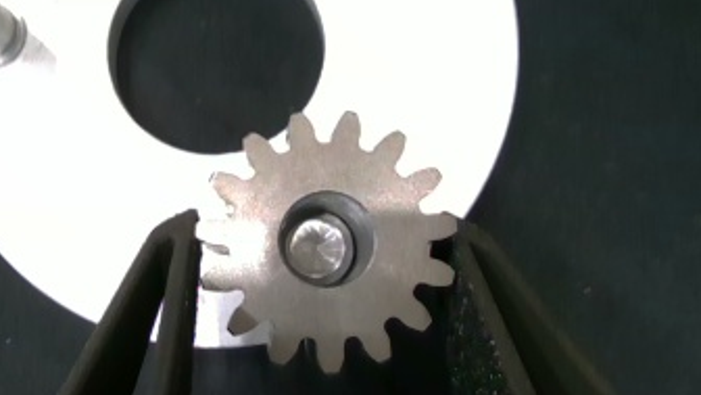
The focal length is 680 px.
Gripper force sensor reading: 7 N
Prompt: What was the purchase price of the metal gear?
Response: The price of the gear cannot be determined from the photo.

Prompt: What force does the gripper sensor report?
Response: 7 N

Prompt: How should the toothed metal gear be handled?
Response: It should be gripped firmly but gently, taking care not to damage its teeth.

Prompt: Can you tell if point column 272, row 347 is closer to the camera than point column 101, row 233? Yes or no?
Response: yes

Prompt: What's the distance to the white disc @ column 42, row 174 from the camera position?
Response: Around 152 millimeters.

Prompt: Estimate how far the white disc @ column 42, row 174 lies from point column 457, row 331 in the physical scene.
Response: Roughly 103 millimeters in a straight line.

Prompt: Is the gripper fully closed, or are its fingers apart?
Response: Its fingers are apart.

